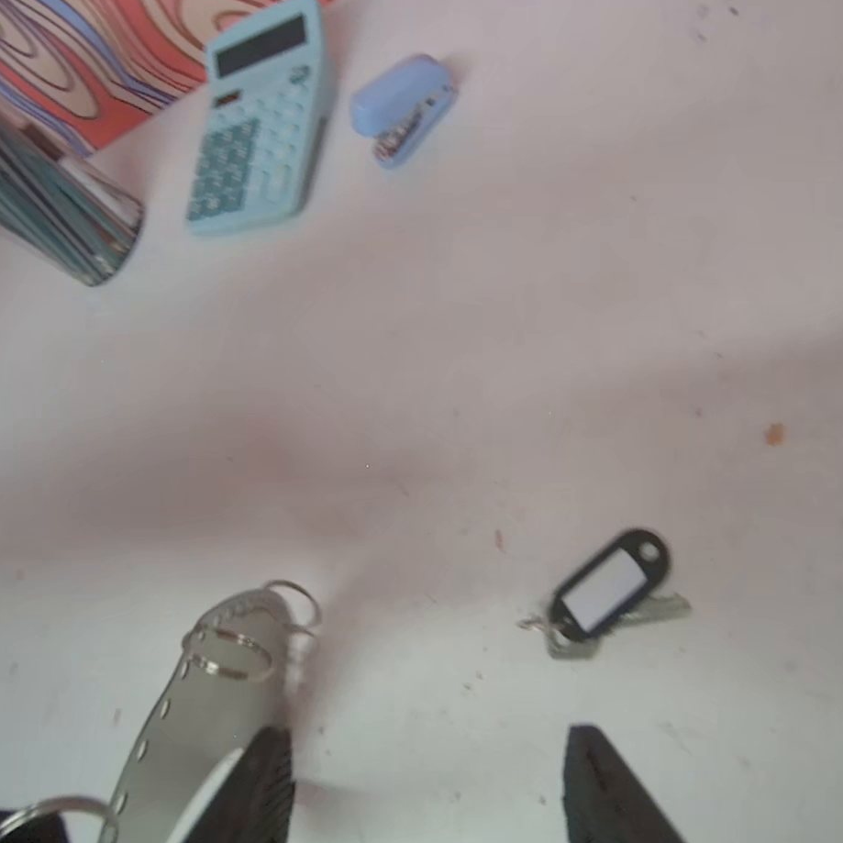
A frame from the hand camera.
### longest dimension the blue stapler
Around 6.2 cm, longest side.

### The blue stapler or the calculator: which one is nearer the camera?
That would be the blue stapler.

